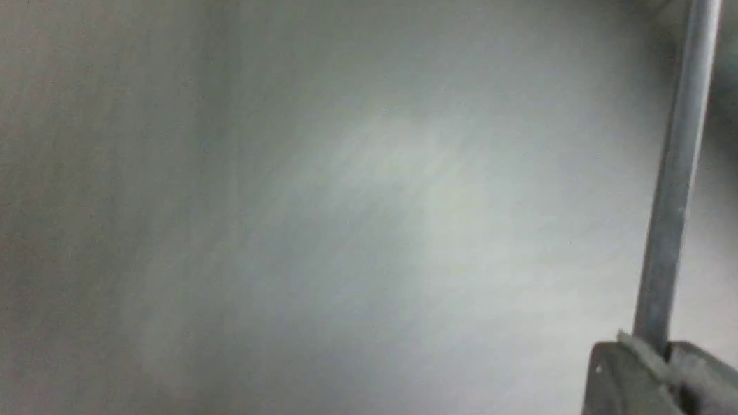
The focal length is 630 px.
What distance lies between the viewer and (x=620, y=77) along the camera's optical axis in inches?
10.62

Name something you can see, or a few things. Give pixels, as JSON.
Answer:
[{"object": "thin chopstick", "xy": [678, 158]}]

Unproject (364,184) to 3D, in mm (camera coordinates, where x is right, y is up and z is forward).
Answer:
(-2, 10, 260)

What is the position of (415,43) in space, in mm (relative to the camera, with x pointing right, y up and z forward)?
(19, 68, 265)

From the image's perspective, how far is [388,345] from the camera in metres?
0.258

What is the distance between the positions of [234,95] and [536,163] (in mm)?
127

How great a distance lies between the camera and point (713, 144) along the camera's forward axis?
0.263m

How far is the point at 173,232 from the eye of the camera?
0.253m

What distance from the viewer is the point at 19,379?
0.247 metres

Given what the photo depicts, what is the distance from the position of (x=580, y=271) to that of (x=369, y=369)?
98 mm

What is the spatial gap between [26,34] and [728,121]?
0.284 meters

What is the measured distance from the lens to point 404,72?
264 mm

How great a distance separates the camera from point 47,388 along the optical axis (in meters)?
0.248

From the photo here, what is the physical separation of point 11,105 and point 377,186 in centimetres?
14.2

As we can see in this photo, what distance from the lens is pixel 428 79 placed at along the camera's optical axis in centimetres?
26.5
